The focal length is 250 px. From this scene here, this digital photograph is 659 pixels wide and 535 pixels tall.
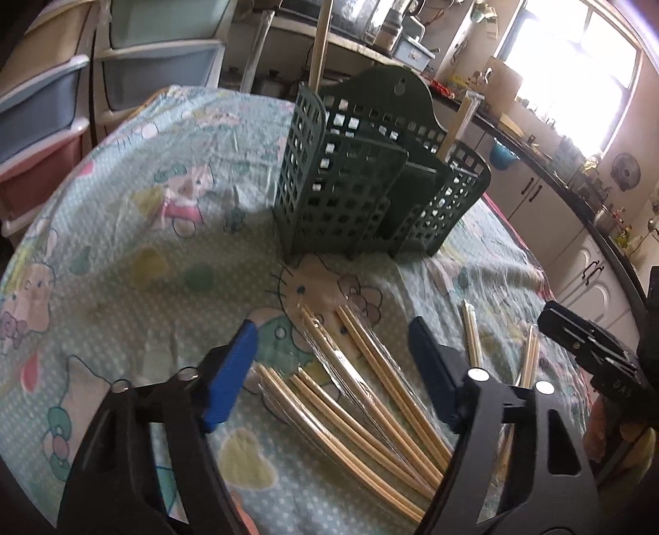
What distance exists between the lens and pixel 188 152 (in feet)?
0.83

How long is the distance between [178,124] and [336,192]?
31.0 cm

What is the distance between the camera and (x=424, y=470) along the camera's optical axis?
0.11 meters

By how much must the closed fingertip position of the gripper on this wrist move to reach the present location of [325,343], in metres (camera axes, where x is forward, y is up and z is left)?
(0.030, -0.018, 0.002)

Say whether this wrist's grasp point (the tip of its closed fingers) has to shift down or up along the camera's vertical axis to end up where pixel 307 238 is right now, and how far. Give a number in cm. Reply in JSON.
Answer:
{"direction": "up", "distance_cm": 5.3}

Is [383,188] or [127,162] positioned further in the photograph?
[127,162]

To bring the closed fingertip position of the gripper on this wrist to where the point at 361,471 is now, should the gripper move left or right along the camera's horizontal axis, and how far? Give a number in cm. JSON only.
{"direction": "right", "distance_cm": 1.9}

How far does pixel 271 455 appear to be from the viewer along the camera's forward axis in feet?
0.34

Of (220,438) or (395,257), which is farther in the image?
(395,257)

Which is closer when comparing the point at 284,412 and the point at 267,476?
the point at 267,476

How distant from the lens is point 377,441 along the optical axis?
125mm

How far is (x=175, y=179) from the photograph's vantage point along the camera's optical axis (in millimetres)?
213

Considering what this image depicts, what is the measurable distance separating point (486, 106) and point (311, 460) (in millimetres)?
2100

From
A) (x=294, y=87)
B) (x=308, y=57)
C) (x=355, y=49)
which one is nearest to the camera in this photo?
(x=355, y=49)

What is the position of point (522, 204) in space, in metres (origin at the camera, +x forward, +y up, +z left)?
(1.122, 0.337, -1.118)

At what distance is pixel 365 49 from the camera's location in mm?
664

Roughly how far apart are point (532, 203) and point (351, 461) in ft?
5.16

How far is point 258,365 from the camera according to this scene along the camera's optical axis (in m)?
0.14

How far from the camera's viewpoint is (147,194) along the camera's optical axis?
0.620 feet

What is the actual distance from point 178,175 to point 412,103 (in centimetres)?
24.2

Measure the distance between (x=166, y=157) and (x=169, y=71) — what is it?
38.0 cm

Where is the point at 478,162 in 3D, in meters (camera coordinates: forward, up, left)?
(0.204, 0.098, -0.146)

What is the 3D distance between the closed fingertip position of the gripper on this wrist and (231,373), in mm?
61

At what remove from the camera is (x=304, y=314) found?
6.70 inches

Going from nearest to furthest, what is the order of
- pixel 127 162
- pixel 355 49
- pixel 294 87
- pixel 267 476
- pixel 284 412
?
pixel 267 476 < pixel 284 412 < pixel 127 162 < pixel 355 49 < pixel 294 87

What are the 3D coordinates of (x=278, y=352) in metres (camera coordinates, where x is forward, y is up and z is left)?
(0.147, -0.055, 0.031)

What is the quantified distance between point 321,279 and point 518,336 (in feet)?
0.83
